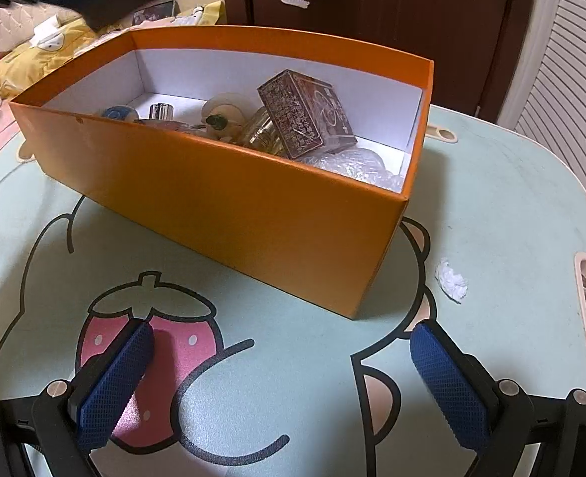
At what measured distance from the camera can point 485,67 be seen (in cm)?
61.8

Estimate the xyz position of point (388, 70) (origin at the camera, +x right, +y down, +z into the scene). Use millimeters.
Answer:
(57, -99, 156)

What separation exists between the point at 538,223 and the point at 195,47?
270 mm

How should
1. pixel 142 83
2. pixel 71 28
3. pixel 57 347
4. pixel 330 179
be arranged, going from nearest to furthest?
pixel 330 179, pixel 57 347, pixel 142 83, pixel 71 28

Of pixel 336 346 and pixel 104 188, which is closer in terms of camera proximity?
pixel 336 346

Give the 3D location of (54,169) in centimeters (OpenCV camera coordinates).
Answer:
(-15.6, -4.5, 15.3)

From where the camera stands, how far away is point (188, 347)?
109 mm

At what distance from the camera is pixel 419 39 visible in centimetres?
62.0

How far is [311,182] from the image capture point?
7.5cm

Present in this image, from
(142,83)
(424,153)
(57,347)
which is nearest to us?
(57,347)

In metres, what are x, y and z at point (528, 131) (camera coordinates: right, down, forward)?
(0.620, -0.274, 0.592)

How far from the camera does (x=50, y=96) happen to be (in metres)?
0.145

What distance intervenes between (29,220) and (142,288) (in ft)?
0.380

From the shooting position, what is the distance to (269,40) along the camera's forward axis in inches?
6.66

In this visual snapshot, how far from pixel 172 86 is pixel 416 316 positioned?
0.805 feet

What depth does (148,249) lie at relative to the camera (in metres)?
0.138

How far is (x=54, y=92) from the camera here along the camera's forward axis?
0.146 meters

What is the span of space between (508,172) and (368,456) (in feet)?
0.678

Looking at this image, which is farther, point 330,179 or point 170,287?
point 170,287

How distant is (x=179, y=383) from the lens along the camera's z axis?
0.328ft

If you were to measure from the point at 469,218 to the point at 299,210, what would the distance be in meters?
0.120

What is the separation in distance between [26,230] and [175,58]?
0.556 ft
